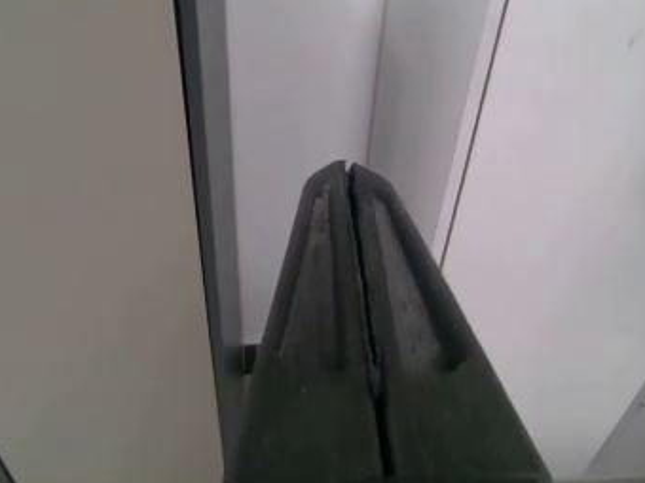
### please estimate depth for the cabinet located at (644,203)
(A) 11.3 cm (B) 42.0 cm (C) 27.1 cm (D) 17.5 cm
(B) 42.0 cm

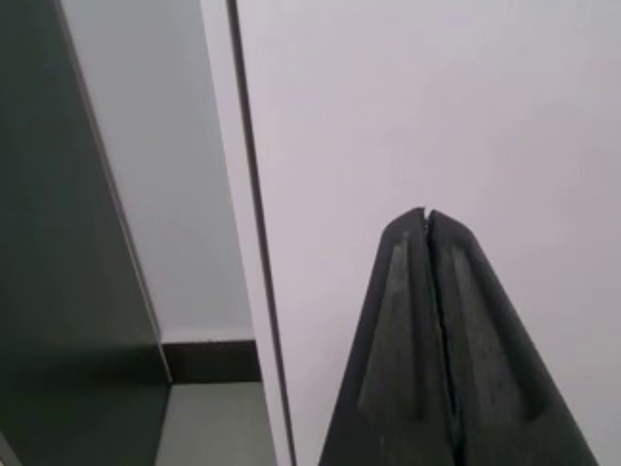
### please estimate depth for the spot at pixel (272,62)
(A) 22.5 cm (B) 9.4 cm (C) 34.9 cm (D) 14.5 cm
(A) 22.5 cm

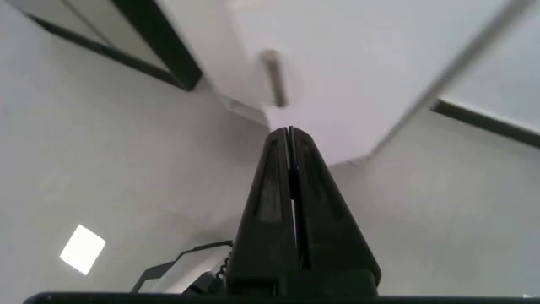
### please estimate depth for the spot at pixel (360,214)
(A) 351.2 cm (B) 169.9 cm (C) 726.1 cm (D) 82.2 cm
(D) 82.2 cm

